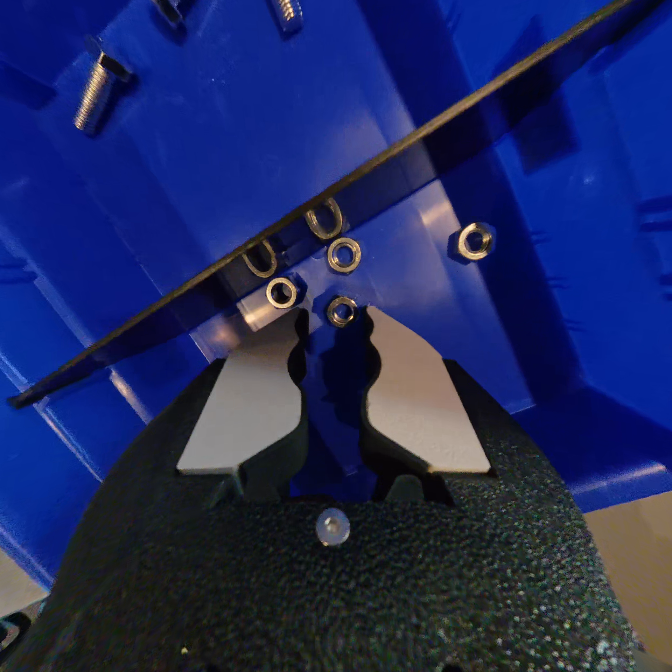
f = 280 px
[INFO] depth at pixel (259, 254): 5 in
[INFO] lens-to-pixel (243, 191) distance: 6 in
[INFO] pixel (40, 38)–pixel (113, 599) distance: 8 in
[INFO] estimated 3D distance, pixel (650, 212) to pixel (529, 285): 2 in
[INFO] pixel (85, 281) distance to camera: 5 in
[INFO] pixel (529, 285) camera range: 5 in
